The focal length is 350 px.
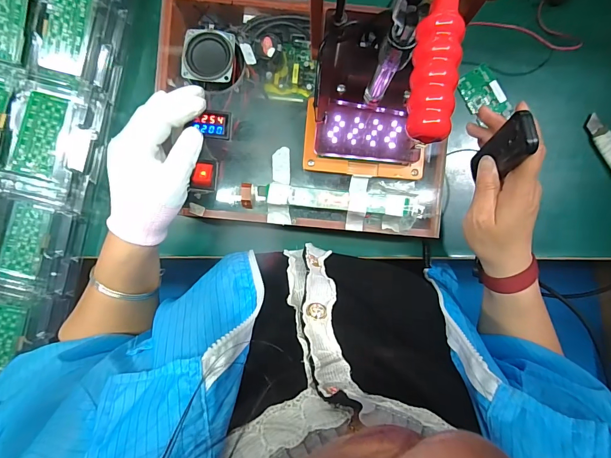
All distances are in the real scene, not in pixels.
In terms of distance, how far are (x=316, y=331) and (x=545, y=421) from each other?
151 mm

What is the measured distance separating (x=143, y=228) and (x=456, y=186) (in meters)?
0.367

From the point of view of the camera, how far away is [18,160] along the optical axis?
405 mm

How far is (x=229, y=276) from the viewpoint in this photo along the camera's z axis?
0.985ft

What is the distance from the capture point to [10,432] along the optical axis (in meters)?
0.208

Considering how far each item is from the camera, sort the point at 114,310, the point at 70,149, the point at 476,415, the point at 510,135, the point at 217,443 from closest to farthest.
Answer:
the point at 217,443
the point at 476,415
the point at 510,135
the point at 114,310
the point at 70,149

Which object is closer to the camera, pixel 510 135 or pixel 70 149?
pixel 510 135

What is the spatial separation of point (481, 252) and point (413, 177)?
3.89 inches

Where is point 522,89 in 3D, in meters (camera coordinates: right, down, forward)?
(0.283, -0.181, 0.440)

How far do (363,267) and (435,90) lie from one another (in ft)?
0.726

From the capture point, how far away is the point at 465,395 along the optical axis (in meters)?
0.223

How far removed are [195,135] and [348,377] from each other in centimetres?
24.0

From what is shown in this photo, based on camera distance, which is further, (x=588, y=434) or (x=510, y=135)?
(x=510, y=135)

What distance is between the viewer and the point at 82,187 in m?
0.428

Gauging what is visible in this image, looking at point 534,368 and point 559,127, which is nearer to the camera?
point 534,368

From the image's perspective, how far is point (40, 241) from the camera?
1.408 ft

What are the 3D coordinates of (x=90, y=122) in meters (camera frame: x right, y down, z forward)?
(-0.252, -0.125, 0.419)

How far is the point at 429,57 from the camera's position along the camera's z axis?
14.4 cm

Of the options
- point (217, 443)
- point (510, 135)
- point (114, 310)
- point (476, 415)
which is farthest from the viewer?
point (114, 310)

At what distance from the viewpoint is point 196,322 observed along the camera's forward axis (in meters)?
0.257

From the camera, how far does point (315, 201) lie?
1.110 feet

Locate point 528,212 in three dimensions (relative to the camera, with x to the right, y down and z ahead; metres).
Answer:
(0.194, -0.014, 0.294)

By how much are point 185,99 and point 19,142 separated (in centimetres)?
22.9
